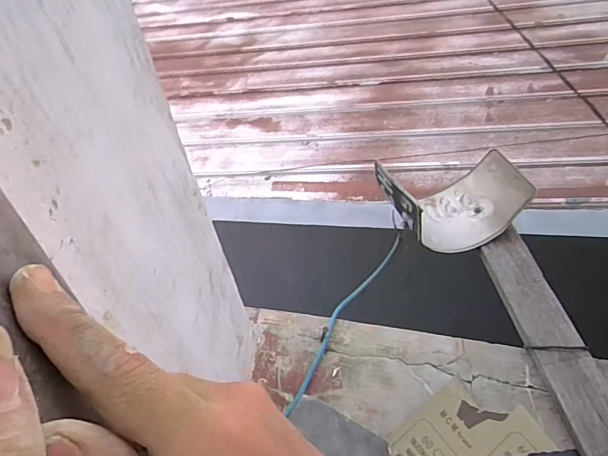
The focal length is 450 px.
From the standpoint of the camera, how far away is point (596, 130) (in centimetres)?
190.3

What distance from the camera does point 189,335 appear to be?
336 mm

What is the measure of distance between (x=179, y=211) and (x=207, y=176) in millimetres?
2083

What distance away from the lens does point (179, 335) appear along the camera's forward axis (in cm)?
32.0

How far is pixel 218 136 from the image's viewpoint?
249.9 cm

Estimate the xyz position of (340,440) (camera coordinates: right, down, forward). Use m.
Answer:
(0.036, 0.207, 0.435)

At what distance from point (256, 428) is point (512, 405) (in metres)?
0.409

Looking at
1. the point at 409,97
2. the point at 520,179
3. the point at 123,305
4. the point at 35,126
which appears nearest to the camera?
the point at 35,126

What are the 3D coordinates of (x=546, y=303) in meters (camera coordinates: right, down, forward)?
(0.291, 0.091, 0.516)

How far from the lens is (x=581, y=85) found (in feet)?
6.957

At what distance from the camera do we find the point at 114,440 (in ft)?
0.444

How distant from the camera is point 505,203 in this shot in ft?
1.901

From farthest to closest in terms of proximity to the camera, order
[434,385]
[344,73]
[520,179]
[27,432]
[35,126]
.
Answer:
[344,73], [520,179], [434,385], [35,126], [27,432]

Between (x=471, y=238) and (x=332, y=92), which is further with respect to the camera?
(x=332, y=92)

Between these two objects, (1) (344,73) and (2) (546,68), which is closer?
(2) (546,68)

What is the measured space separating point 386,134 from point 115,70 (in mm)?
2208

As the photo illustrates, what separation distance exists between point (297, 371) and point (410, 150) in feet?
6.094

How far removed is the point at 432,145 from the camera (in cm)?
217.8

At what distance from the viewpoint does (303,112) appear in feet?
8.491

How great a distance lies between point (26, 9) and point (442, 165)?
6.566 feet

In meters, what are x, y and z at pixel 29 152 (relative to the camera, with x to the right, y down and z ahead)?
(-0.103, -0.029, 0.177)

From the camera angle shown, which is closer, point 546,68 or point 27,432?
point 27,432

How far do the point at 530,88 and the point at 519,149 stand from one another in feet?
1.756
